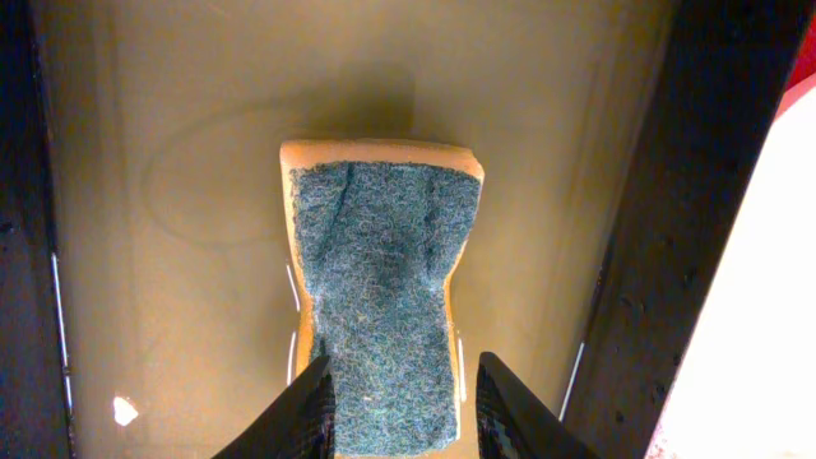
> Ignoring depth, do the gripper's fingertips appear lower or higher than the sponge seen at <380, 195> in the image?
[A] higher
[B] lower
B
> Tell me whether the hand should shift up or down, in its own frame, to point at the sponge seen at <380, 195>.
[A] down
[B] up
B
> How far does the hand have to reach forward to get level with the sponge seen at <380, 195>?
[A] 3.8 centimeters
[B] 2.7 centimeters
B
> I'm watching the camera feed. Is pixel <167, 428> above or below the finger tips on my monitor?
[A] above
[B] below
B
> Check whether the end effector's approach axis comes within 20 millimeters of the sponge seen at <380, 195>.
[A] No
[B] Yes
A
